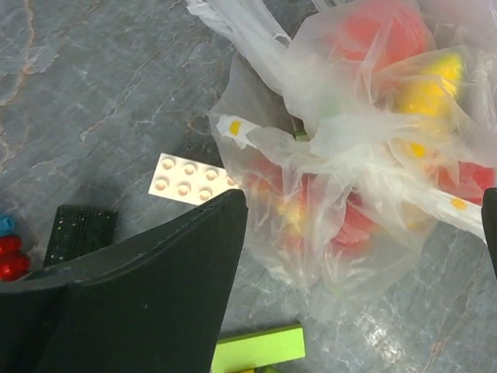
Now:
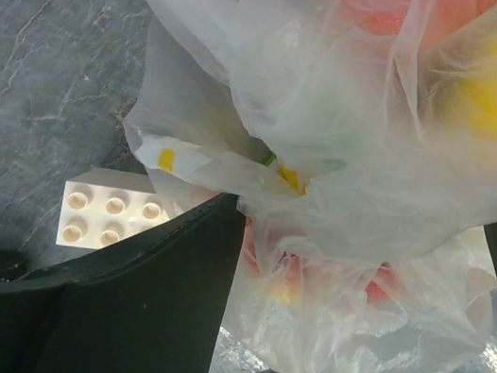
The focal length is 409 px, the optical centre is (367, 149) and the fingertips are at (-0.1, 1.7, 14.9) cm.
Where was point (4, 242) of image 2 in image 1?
[102, 201]
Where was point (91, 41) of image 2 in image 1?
[179, 76]
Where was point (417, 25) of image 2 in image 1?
[372, 57]
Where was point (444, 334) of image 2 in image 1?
[392, 242]
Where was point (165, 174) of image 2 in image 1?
[232, 141]
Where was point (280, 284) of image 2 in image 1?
[295, 204]
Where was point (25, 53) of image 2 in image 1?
[138, 81]
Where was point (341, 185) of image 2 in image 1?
[333, 120]
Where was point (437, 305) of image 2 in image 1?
[387, 222]
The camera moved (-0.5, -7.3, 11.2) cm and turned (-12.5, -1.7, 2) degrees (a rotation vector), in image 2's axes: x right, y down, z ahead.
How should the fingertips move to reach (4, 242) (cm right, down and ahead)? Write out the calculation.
In image 1: (102, 201)
Lens distortion: small
Corrected for the turn = (102, 201) rotated by (12.5, 1.7, -2) degrees = (121, 120)
Parallax in y = 120 − 242 = -122 px
Pixels from centre = 120 − 149 = -29 px
Depth = (focal length × move down − pixels from centre × move ahead) ÷ parallax = (409 × (-7.3) − (-29) × 11.2) ÷ (-122) = (-2985.7 − (-324.8)) ÷ (-122) = -2660.9 ÷ (-122) = 21.8 cm
Right of the camera ≈ -19.6 cm
Down from the camera ≈ 5.0 cm
From the fingertips = (right, down, depth) − fingertips = (-19.6, 5.0, 21.8) − (-0.1, 1.7, 14.9) = (-19.5, 3.3, 6.9) cm
Would closing now pinch that exact spot? no
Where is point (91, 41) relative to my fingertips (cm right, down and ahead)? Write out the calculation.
In image 1: (179, 76)
Lens distortion: small
Corrected for the turn = (179, 76) rotated by (12.5, 1.7, -2) degrees = (178, -13)
Parallax in x = 178 − 91 = 87 px
Pixels from centre = 178 − 367 = -189 px
Depth = (focal length × move right − pixels from centre × move ahead) ÷ parallax = (409 × (-0.5) − (-189) × 11.2) ÷ 87 = (-204.5 − (-2116.8)) ÷ 87 = 1912.3 ÷ 87 = 22.0 cm
Right of the camera ≈ -15.0 cm
Down from the camera ≈ -6.0 cm
From the fingertips = (right, down, depth) − fingertips = (-15.0, -6.0, 22.0) − (-0.1, 1.7, 14.9) = (-14.9, -7.7, 7.1) cm
Would closing now pinch that exact spot? no
